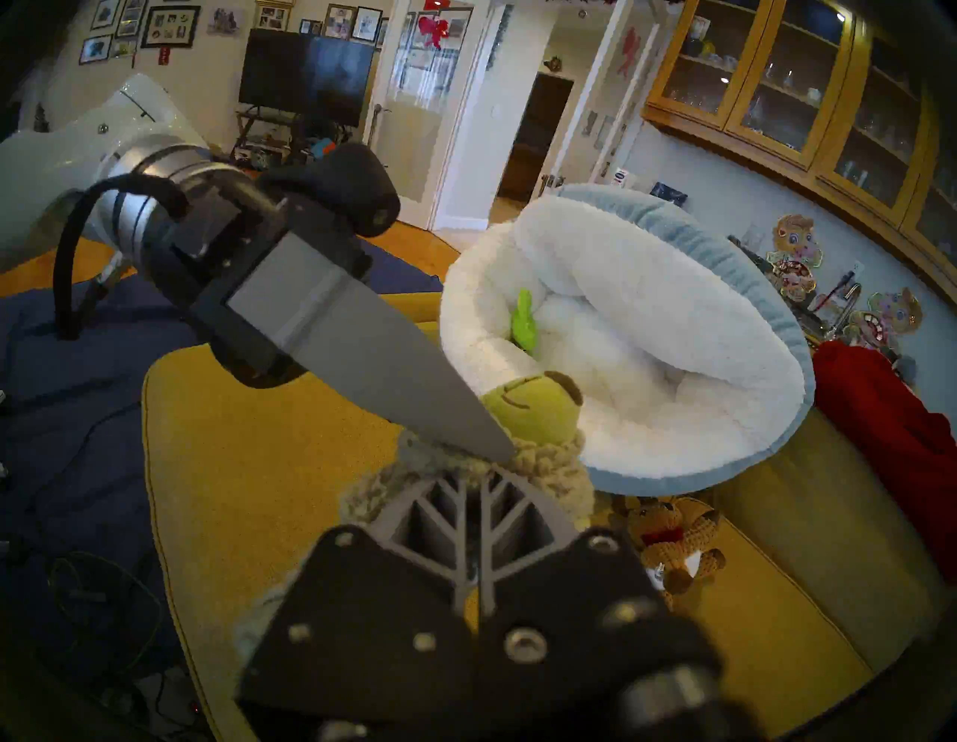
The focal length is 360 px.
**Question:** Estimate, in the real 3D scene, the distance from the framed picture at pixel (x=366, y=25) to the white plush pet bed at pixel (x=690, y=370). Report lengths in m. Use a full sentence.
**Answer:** Measured in 3D, the distance from the framed picture at pixel (x=366, y=25) to the white plush pet bed at pixel (x=690, y=370) is 4.975 metres.

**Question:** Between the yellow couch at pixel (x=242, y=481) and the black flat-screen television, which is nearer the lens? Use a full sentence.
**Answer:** Measured from the camera, the closer of the black flat-screen television and the yellow couch at pixel (x=242, y=481) is the yellow couch.

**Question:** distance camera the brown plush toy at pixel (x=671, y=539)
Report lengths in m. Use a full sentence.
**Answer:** The brown plush toy at pixel (x=671, y=539) lies at roughly 0.408 metres from the camera.

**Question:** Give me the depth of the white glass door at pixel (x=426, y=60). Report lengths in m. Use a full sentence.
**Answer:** The white glass door at pixel (x=426, y=60) lies at roughly 2.847 metres from the camera.

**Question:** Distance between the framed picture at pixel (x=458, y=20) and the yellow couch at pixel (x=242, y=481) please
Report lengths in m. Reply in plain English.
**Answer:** Straight-line distance, the framed picture at pixel (x=458, y=20) to the yellow couch at pixel (x=242, y=481): 3.741 metres.

